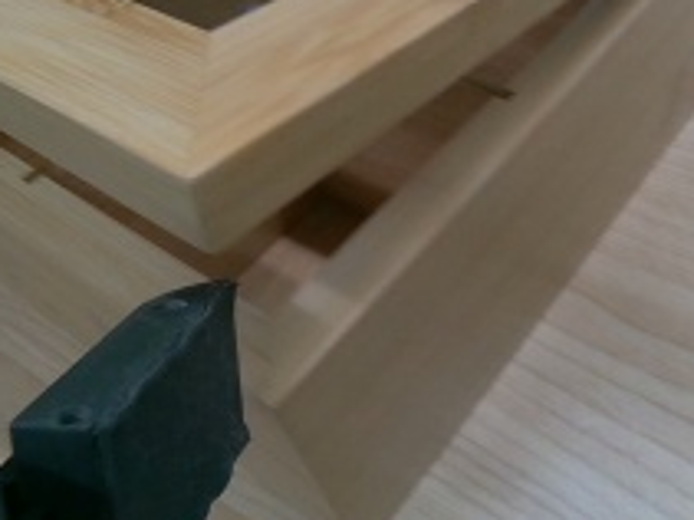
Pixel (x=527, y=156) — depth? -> Approximately 149 millimetres.
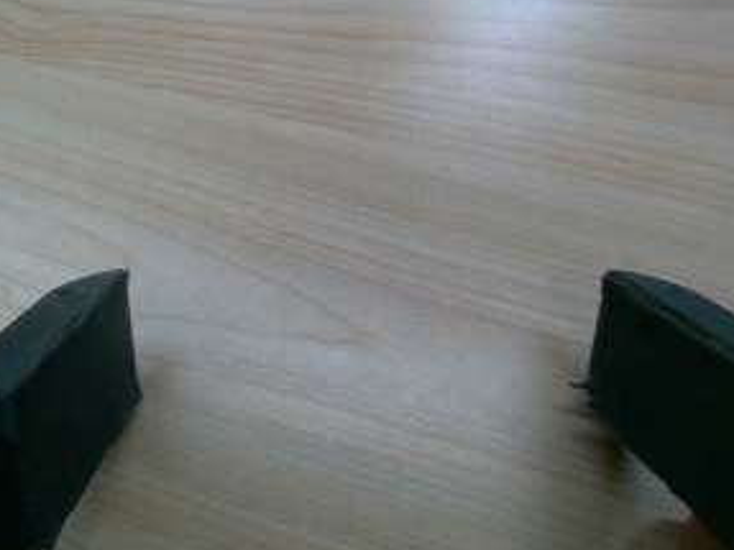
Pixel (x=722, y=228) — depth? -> Approximately 128 millimetres.
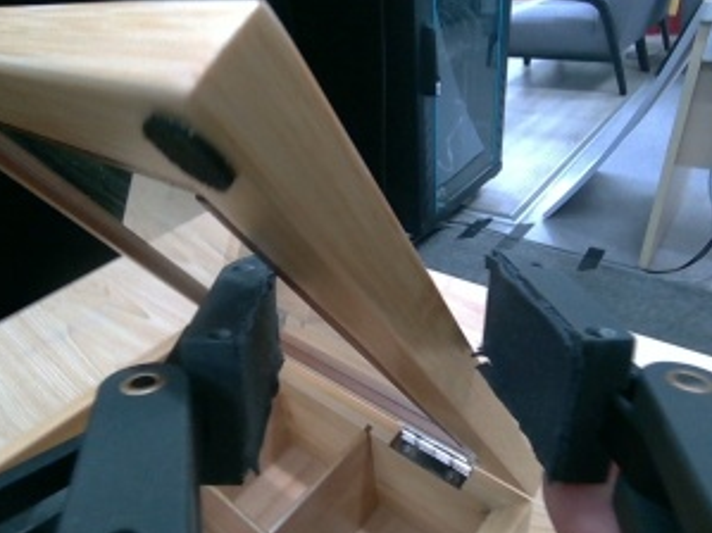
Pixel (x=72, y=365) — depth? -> Approximately 428 millimetres.
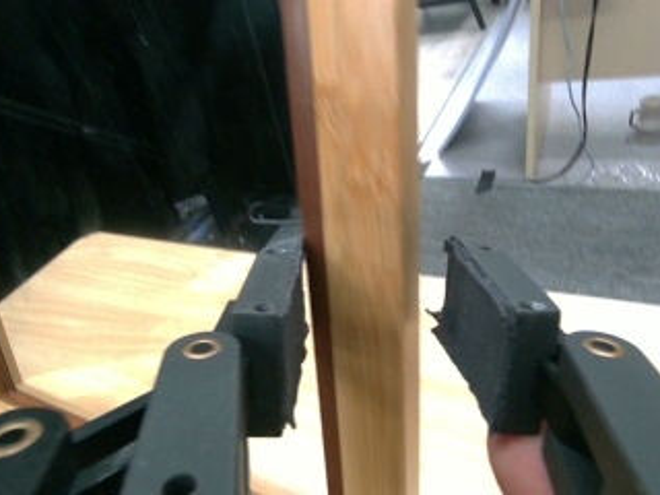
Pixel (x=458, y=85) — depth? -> Approximately 2253 millimetres.
